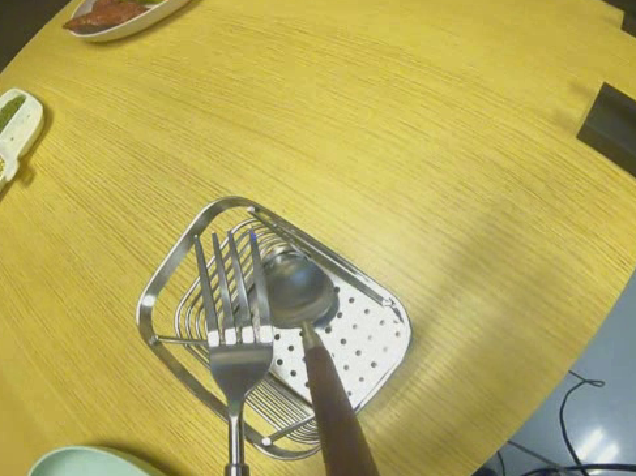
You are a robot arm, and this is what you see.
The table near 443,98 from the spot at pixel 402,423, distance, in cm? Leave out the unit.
24.6
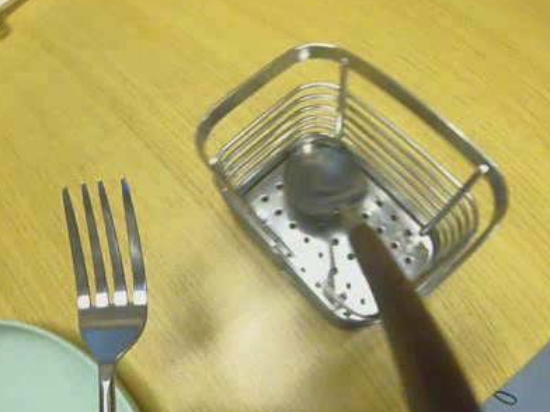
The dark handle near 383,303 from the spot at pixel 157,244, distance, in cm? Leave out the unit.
16.5
